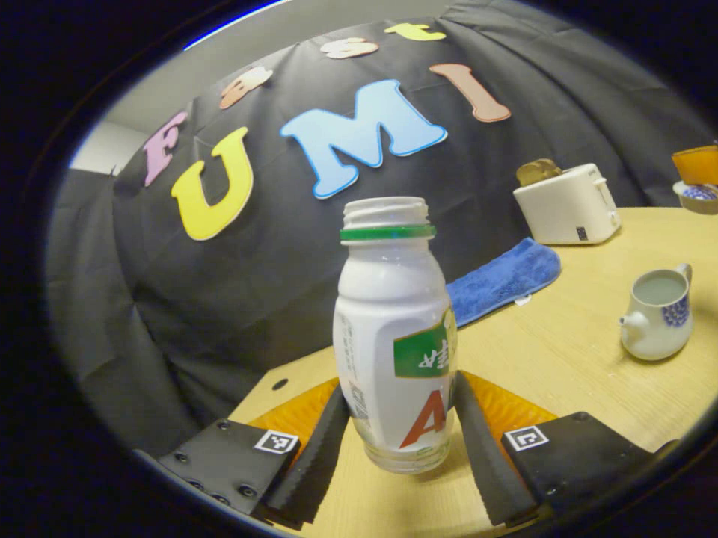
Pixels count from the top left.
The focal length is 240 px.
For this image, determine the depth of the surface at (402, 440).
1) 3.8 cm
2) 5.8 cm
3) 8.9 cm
3
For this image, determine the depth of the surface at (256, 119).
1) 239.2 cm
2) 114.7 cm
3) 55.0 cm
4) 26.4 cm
3
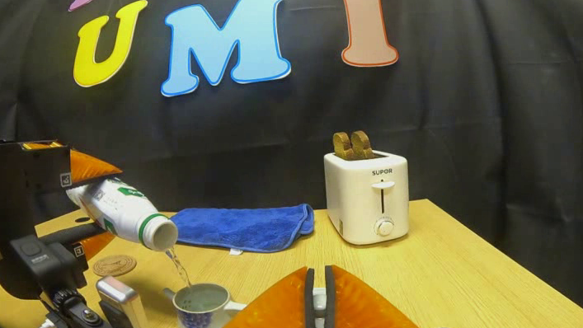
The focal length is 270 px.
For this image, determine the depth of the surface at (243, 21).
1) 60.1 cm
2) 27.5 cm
1
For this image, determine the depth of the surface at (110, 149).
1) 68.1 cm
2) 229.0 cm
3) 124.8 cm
1
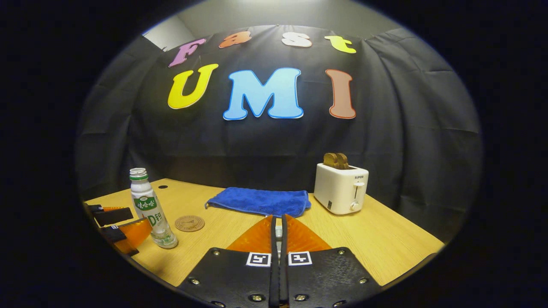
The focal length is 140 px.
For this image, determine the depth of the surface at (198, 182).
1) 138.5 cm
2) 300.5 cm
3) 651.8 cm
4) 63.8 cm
4
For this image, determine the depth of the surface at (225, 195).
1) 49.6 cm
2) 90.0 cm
1
